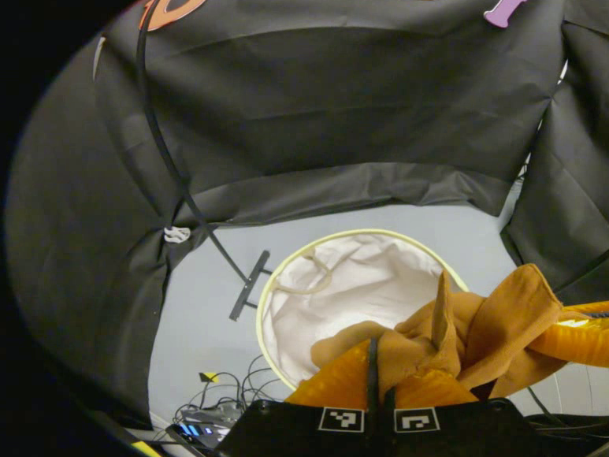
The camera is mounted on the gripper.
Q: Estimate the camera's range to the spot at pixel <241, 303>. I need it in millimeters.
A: 910 millimeters.
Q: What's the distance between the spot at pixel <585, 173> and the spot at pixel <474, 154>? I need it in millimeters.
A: 454 millimeters.
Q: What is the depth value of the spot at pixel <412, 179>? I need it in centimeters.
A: 91.2 centimeters.
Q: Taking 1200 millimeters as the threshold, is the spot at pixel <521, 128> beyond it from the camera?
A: No.
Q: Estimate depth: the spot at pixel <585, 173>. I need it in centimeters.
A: 40.6 centimeters.
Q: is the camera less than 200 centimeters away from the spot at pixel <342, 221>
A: Yes.
